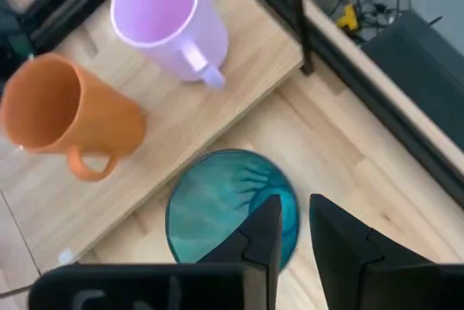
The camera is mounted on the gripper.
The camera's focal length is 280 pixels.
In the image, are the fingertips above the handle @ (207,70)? no
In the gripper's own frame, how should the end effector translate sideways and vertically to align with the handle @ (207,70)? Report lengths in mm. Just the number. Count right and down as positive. [-69, -41]
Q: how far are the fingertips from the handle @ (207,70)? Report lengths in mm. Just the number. 181
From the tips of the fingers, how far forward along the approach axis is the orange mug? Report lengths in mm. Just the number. 186
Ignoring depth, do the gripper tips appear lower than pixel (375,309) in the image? no
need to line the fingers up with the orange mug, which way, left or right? left
